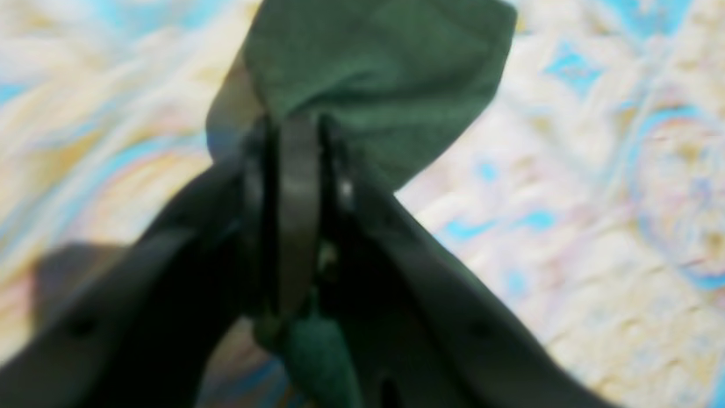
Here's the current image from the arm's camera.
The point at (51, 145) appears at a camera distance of 0.138 meters.
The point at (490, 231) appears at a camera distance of 0.212 meters.
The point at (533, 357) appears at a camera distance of 0.066 meters.
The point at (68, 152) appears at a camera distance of 0.141 meters.
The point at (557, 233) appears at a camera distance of 0.229 meters.
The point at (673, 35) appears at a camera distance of 0.283 meters.
